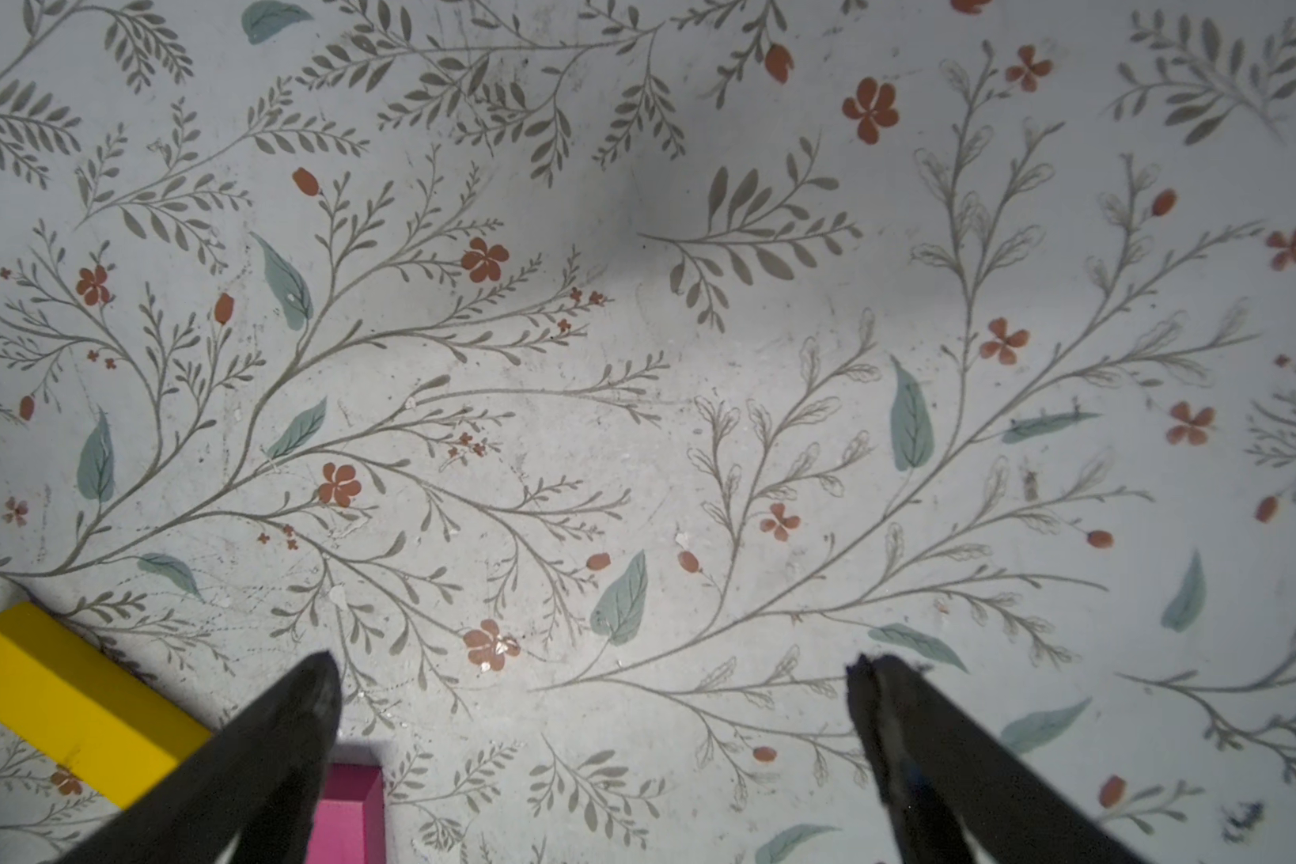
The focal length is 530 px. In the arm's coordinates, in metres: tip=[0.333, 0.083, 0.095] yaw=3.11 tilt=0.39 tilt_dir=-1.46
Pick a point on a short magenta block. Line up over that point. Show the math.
Short magenta block: at (338, 816)
Going straight down, the gripper lands at: (627, 519)
Error right in the image: about -0.099 m
Error up in the image: about -0.098 m
Image right, in the arm's axes = (cos(yaw), sin(yaw)) = (cos(3.11), sin(3.11)) = (-1.000, 0.032)
Image up, in the arm's axes = (-sin(yaw), cos(yaw)) = (-0.032, -1.000)
Move = error right * image right + error up * image up = -0.099 * (-1.000, 0.032) + (-0.098) * (-0.032, -1.000) = (0.102, 0.095) m
Goal = tip + move = (0.333, 0.083) + (0.102, 0.095) = (0.435, 0.178) m
Length of the move = sqrt(0.102^2 + 0.095^2) = 0.139 m
Lined up before moving (within 0.02 m)? 0.139 >= 0.02, so no
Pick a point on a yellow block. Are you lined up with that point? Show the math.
Yellow block: at (73, 704)
Going straight down, the gripper lands at: (627, 519)
Error right in the image: about -0.191 m
Error up in the image: about -0.062 m
Image right, in the arm's axes = (cos(yaw), sin(yaw)) = (cos(3.11), sin(3.11)) = (-1.000, 0.032)
Image up, in the arm's axes = (-sin(yaw), cos(yaw)) = (-0.032, -1.000)
Move = error right * image right + error up * image up = -0.191 * (-1.000, 0.032) + (-0.062) * (-0.032, -1.000) = (0.193, 0.056) m
Goal = tip + move = (0.333, 0.083) + (0.193, 0.056) = (0.526, 0.139) m
Length of the move = sqrt(0.193^2 + 0.056^2) = 0.201 m
Lined up (within 0.02 m)? 0.201 >= 0.02, so no
